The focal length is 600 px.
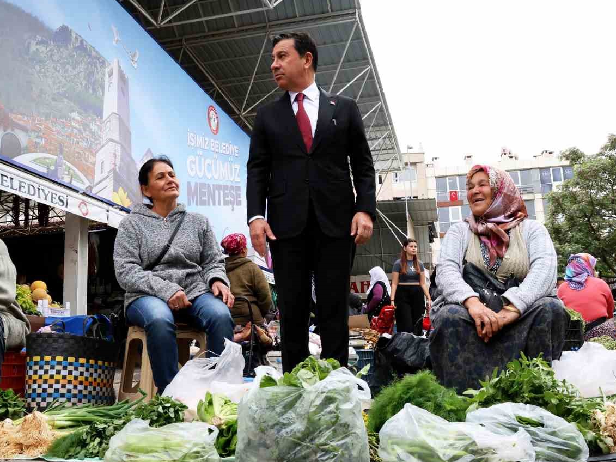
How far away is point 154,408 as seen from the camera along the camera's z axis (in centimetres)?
284

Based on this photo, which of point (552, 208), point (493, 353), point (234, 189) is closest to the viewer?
point (493, 353)

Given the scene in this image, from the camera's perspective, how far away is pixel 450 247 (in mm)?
3669

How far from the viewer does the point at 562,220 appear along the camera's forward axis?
3051 centimetres

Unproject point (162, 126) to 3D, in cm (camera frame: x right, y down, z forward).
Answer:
(-262, -189, 1104)

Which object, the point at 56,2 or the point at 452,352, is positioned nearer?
the point at 452,352

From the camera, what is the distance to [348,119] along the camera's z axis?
3.54 metres

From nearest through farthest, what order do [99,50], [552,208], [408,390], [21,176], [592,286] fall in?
[408,390], [592,286], [21,176], [99,50], [552,208]

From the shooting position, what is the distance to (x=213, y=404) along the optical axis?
3074 mm

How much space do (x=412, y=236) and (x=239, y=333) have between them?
28143 mm

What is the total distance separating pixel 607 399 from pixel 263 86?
57.7 feet

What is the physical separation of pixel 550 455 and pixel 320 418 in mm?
983

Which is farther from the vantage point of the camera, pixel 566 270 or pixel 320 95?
pixel 566 270

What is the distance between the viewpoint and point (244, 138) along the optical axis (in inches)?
623

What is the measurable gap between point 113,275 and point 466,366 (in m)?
14.5

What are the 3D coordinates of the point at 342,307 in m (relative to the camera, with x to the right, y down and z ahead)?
(0.19, 0.42, 3.30)

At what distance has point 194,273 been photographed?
4192 mm

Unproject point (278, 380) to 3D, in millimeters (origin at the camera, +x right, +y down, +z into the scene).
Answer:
(-113, 579, 2329)

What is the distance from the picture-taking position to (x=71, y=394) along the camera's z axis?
3837mm

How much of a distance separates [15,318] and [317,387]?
9.38ft

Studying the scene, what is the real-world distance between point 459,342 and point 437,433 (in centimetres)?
122

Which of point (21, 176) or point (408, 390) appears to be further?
point (21, 176)

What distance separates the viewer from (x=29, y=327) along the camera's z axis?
176 inches
